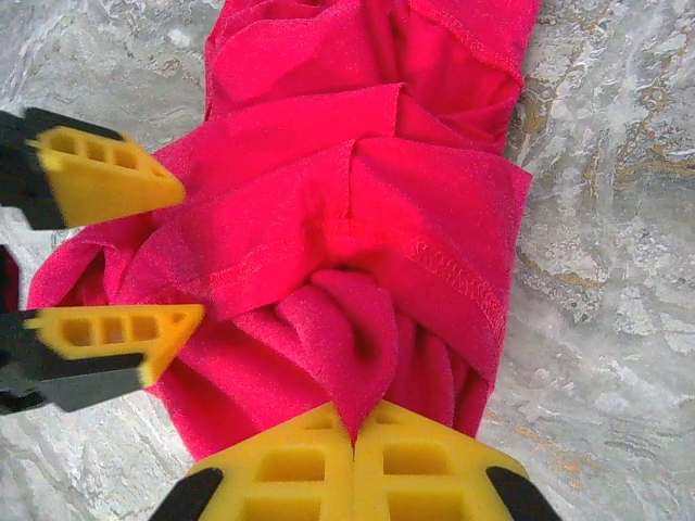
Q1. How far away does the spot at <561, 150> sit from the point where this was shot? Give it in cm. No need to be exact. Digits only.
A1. 20

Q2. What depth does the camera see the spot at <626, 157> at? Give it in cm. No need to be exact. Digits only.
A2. 19

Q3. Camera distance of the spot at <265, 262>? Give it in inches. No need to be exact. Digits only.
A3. 7

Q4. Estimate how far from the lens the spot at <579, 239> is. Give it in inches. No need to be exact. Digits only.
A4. 7

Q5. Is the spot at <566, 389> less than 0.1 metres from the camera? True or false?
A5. false

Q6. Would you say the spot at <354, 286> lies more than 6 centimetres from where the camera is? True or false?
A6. true

